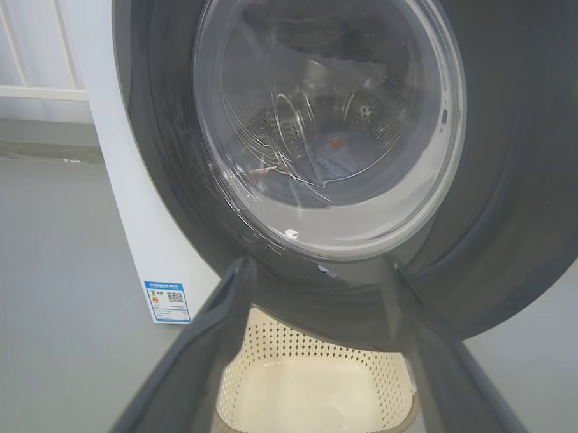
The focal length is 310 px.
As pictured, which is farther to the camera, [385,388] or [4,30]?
[4,30]

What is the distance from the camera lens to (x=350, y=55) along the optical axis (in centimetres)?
38.8

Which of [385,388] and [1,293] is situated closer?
[385,388]

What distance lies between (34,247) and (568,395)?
1209 millimetres

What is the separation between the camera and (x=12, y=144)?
1.096 m

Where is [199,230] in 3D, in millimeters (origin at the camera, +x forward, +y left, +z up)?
(424, 116, -19)

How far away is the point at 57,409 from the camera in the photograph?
20.47 inches

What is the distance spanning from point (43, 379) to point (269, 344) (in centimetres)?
38.4

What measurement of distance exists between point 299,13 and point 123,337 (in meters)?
0.636

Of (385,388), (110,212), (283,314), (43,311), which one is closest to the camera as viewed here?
(283,314)

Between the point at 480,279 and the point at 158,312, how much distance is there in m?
0.570

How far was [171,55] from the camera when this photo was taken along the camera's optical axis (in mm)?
350

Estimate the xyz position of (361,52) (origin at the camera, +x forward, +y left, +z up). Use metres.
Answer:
(0.384, -0.092, 0.211)

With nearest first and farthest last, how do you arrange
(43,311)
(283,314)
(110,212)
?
(283,314)
(43,311)
(110,212)

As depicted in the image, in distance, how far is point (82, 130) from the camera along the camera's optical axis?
116.0 centimetres

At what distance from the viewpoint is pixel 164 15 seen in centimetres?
32.3

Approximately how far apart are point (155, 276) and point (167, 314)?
99mm

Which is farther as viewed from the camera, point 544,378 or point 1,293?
point 1,293

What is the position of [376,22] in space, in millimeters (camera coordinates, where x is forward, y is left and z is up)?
(352, -104, 232)

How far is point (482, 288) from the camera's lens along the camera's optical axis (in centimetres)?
23.0

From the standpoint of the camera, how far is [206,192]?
0.419m

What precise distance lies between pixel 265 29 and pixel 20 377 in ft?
2.245

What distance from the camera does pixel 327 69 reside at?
1.323ft
